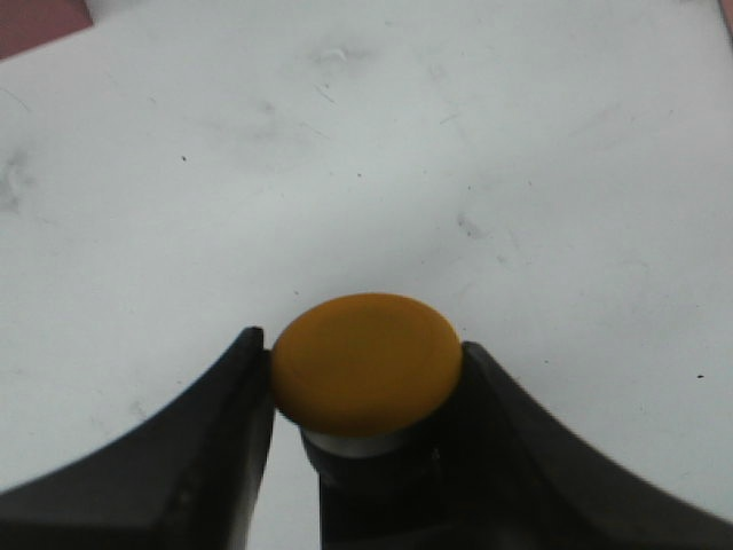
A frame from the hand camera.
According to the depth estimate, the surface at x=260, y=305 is 27.2 cm from the camera.
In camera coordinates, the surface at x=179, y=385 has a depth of 27.1 cm.
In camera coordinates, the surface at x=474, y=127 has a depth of 27.2 cm.
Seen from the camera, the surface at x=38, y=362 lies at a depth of 27.1 cm.
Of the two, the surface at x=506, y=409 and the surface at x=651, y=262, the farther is the surface at x=651, y=262.
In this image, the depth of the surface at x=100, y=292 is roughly 27.2 cm.
